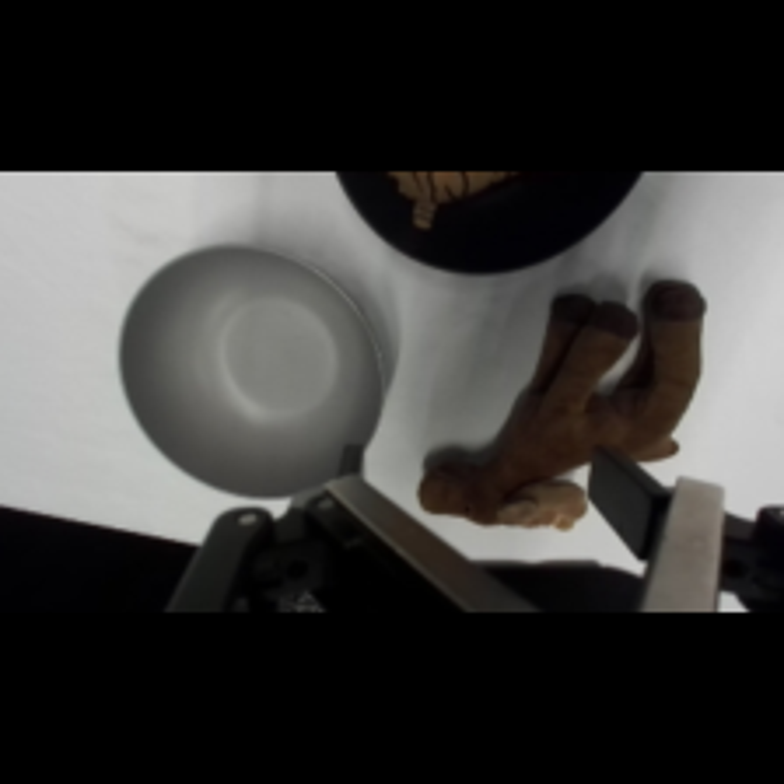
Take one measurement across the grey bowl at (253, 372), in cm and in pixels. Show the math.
Physical span ≈ 16.9 cm
Opposite edges: (253, 253), (253, 495)
Apparent span = 495 - 253 = 242 px
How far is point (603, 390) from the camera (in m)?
0.317
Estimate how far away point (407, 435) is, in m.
0.346
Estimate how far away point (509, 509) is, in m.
0.282
